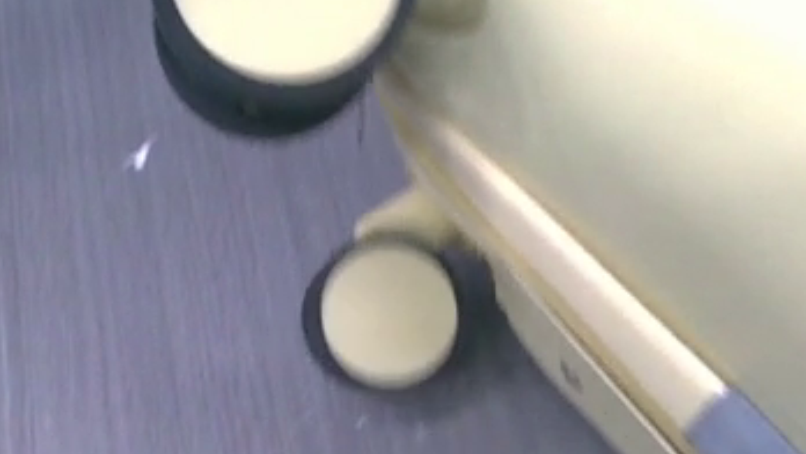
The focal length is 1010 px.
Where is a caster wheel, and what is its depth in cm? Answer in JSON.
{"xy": [378, 304], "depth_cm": 34.8}
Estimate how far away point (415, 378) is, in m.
0.355
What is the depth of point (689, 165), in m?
0.175
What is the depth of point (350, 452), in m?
0.379
